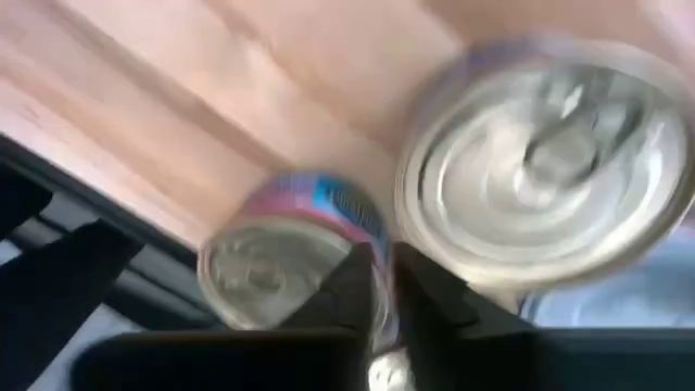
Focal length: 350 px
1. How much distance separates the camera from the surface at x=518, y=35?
0.12 m from the camera.
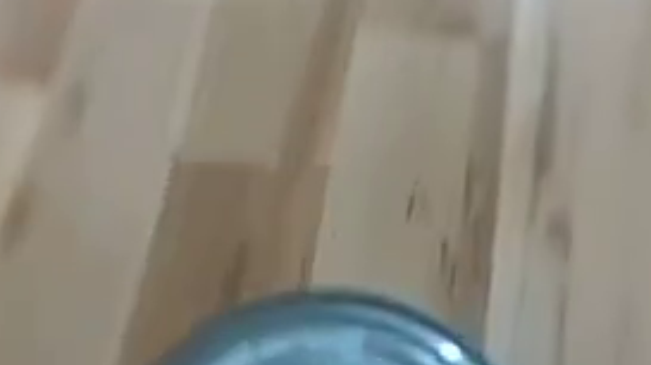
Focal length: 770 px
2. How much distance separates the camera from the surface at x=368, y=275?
0.19 m from the camera.
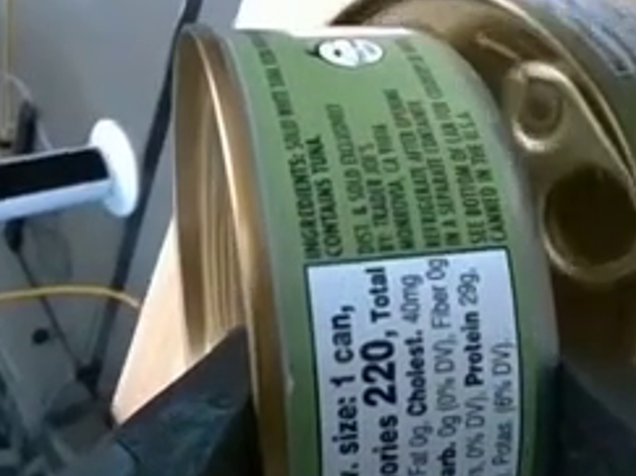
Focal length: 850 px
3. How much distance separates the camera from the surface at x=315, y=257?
0.08 m from the camera.
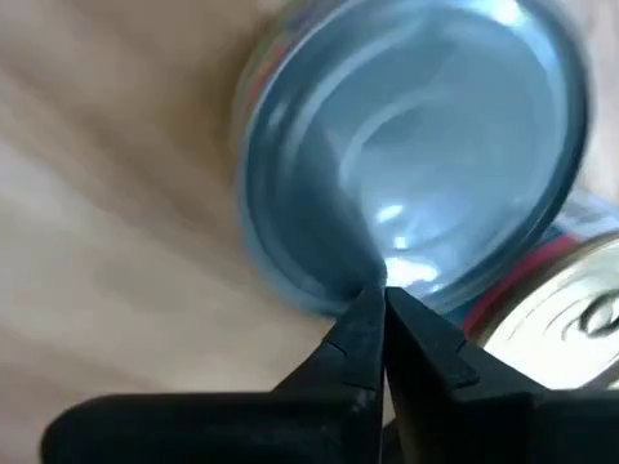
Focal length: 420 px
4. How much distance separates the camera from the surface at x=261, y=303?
0.15 m from the camera.
